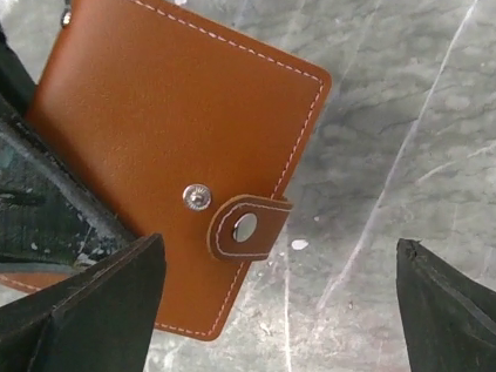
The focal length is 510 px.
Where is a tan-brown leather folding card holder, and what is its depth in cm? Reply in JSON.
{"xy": [175, 110], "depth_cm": 15.0}
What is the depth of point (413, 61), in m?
0.231
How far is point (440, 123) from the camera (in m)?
0.227
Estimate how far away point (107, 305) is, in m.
0.105
